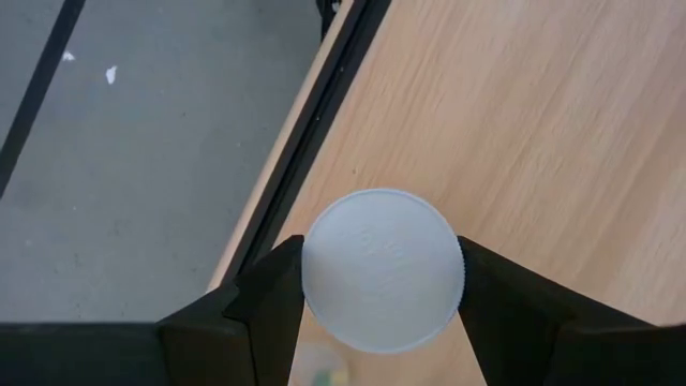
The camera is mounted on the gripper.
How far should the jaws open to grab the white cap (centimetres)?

About 4.2 cm.

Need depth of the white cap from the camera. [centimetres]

About 8.8 cm.

